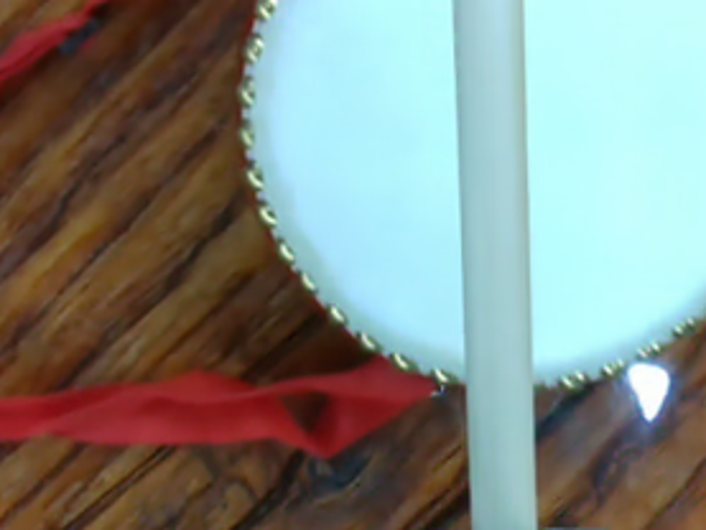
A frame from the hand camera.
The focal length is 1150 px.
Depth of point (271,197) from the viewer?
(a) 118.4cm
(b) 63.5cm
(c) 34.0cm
c
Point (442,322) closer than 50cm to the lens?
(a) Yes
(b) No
a
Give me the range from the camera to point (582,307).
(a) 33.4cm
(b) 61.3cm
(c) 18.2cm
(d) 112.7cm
a
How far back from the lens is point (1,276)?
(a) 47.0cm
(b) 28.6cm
a
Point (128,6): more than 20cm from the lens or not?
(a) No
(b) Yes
b
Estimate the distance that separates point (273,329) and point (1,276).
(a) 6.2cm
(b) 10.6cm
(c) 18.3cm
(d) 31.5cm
b
